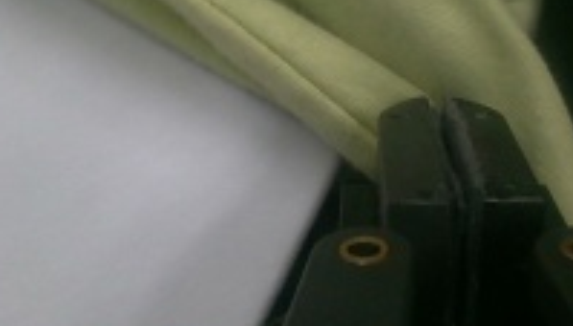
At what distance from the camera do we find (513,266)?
8.2 cm

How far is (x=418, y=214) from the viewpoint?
0.082 m

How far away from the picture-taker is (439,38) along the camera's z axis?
0.388ft

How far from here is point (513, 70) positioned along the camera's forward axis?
11.8 cm

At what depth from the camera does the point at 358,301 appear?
0.067 meters

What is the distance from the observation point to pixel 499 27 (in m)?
0.117

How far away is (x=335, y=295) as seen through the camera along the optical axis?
2.68 inches
